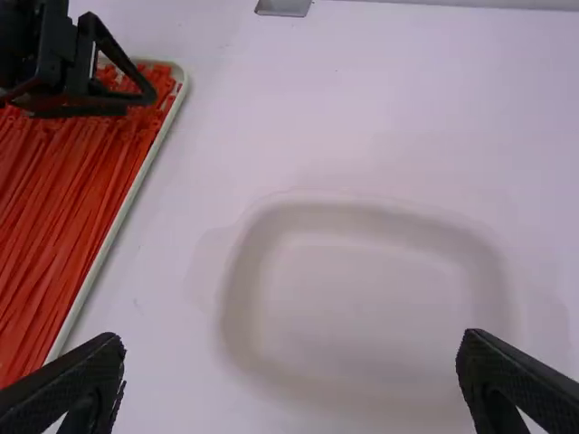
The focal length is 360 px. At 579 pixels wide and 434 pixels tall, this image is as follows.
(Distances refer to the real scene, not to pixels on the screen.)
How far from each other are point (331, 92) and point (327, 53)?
0.179 feet

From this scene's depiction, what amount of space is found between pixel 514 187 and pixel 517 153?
1.32 inches

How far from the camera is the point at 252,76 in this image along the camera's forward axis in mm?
375

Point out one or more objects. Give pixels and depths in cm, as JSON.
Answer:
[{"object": "white dish", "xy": [270, 212], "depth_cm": 26.8}]

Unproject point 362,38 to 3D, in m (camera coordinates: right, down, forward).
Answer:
(0.076, -0.194, 0.374)

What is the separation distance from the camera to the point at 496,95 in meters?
0.32

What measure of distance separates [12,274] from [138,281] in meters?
0.12

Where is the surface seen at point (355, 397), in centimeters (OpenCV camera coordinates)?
(4.3, 11.7, 23.4)

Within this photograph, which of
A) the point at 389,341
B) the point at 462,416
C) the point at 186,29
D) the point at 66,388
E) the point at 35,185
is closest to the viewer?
the point at 66,388

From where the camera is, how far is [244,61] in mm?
386

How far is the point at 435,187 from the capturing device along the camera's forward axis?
293 mm

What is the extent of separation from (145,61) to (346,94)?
9.00 inches

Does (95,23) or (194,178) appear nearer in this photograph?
(95,23)

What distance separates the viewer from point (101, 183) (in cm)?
33.3

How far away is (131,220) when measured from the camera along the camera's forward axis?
324 mm

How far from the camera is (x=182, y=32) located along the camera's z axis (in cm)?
42.2

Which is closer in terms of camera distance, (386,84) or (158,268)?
(158,268)

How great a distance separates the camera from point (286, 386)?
0.25 metres
